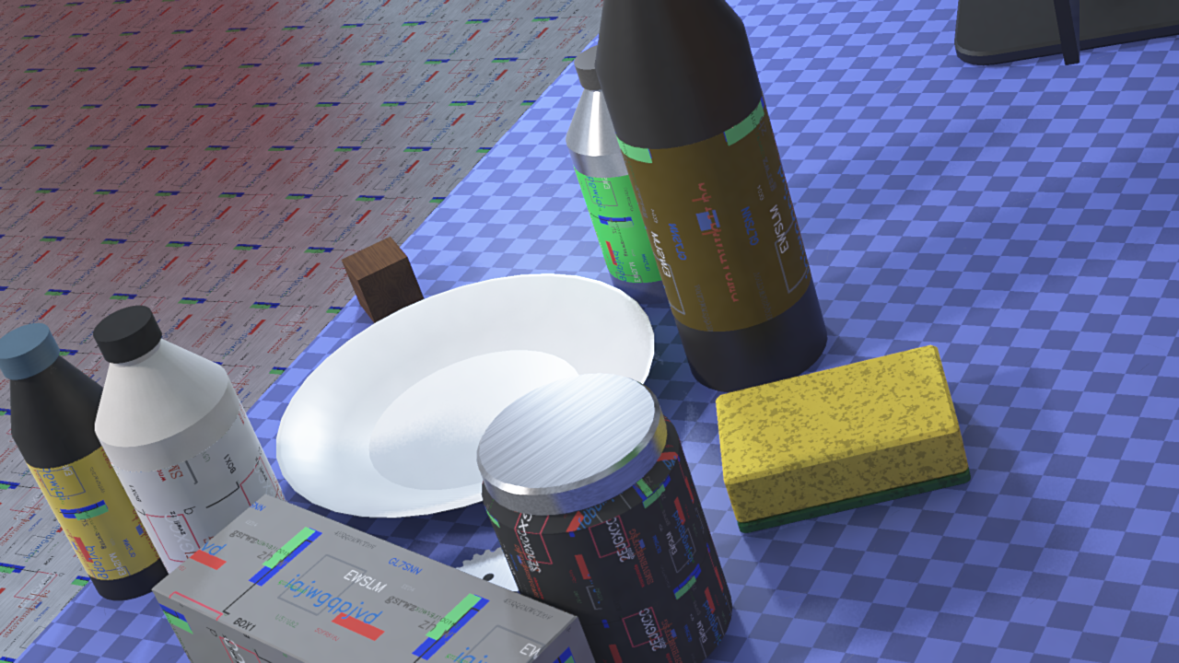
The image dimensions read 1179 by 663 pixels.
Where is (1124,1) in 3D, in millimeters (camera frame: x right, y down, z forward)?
(338, -208, 1264)

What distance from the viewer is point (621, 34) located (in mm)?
953

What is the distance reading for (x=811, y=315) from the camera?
1043 mm

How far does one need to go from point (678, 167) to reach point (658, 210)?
0.032 meters

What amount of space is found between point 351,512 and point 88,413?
0.140 metres

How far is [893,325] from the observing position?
106.0 centimetres

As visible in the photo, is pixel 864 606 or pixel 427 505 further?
pixel 427 505

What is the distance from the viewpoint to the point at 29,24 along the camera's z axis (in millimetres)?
4521

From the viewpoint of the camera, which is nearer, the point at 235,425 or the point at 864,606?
the point at 864,606

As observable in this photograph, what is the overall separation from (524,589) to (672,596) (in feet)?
0.213

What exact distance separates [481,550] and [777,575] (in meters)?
0.162

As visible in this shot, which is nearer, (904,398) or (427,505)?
(904,398)

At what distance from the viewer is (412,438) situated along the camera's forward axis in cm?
109.4

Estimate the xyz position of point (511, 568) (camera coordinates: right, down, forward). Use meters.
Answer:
(-0.034, 0.103, 0.868)

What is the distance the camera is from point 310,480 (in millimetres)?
1059

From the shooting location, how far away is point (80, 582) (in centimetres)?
262.1

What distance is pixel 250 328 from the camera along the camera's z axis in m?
3.056
